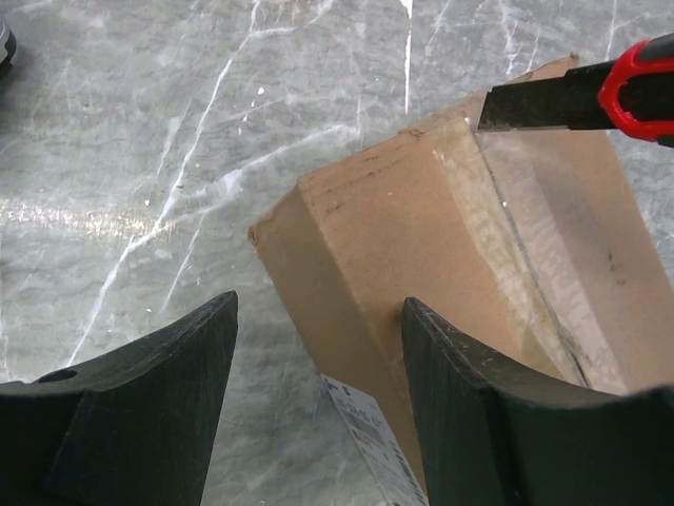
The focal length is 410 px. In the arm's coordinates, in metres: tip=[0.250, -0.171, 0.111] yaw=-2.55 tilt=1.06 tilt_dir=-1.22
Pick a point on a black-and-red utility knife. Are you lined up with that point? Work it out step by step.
Black-and-red utility knife: at (623, 94)
Going straight down, the gripper lands at: (258, 305)
Error right in the picture ≈ 0.067 m
Error up in the picture ≈ 0.061 m
Picture right, in the arm's axes = (cos(yaw), sin(yaw)) = (cos(-2.55), sin(-2.55)) = (-0.830, -0.558)
Picture up, in the arm's axes = (-sin(yaw), cos(yaw)) = (0.558, -0.830)
Move = error right * picture right + error up * picture up = 0.067 * (-0.830, -0.558) + 0.061 * (0.558, -0.830) = (-0.022, -0.088) m
Target = tip + move = (0.250, -0.171) + (-0.022, -0.088) = (0.228, -0.259) m
Distance to move = sqrt((-0.022)^2 + (-0.088)^2) = 0.091 m
Lined up (within 0.02 m)? 0.091 >= 0.02, so no
